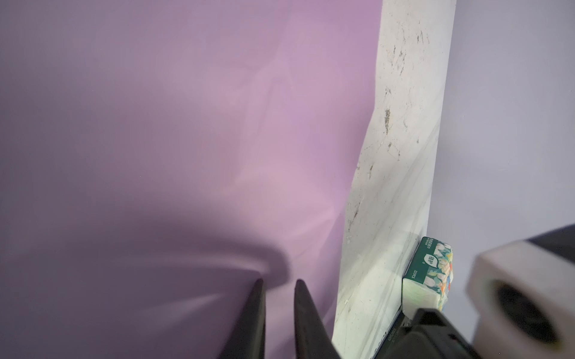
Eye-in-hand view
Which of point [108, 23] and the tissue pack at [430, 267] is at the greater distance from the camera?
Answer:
the tissue pack at [430, 267]
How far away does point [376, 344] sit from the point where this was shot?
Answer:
12.5 in
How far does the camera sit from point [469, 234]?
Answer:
20.1 in
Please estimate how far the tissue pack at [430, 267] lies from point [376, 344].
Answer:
7.0 in
